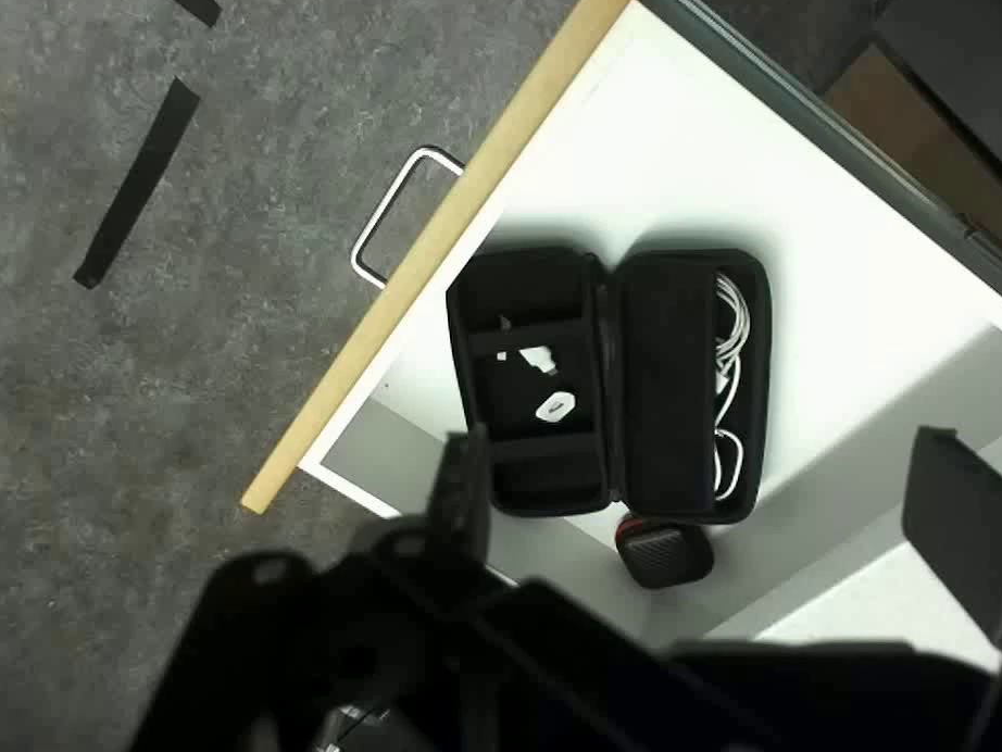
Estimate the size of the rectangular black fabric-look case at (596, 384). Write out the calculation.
Physical span ≈ 22.3 cm
Opposite edges: (459, 382), (767, 387)
Span in pixels = sqrt((767 - 459)^2 + (387 - 382)^2) = 308 px
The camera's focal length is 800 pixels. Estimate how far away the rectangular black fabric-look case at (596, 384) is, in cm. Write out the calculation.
Distance = focal length * physical span / span in pixels = 800 * 22.3 / 308 = 57.9 cm
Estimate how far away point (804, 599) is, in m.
0.506
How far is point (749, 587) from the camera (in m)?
0.624
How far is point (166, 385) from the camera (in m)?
1.608
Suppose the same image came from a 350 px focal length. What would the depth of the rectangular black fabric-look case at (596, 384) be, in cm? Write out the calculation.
Distance = focal length * physical span / span in pixels = 350 * 22.3 / 308 = 25.3 cm
